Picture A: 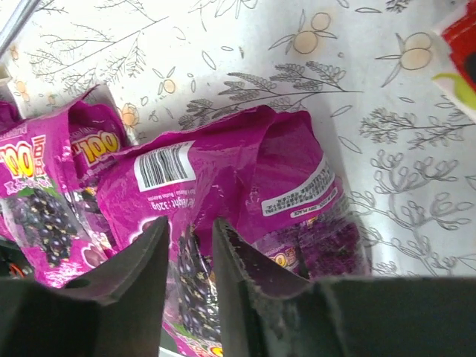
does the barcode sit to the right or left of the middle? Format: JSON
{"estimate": "left"}
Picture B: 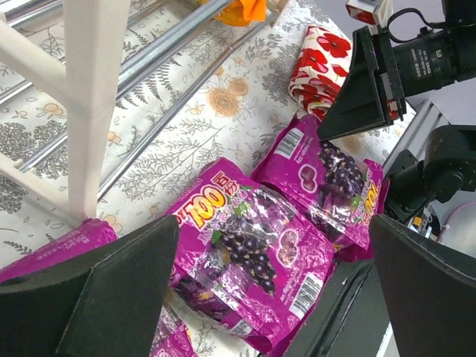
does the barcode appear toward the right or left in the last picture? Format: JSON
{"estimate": "right"}
